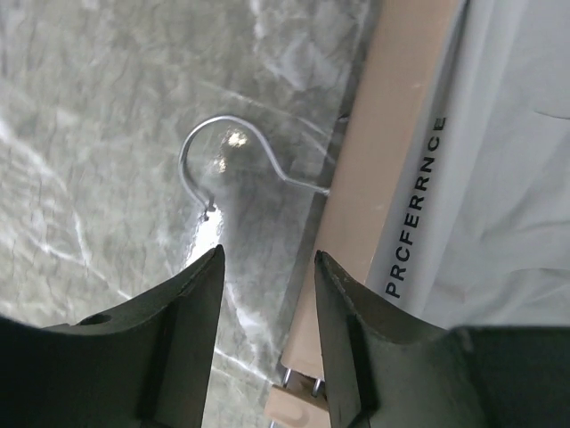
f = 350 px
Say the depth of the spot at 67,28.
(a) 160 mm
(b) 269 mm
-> a
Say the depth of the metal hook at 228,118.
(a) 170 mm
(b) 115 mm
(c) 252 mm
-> a
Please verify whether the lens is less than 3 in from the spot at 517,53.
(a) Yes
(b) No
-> b
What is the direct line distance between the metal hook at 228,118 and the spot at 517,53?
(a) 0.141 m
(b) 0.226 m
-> a
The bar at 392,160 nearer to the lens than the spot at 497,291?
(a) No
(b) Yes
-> b
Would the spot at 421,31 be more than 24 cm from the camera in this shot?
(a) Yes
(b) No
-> b
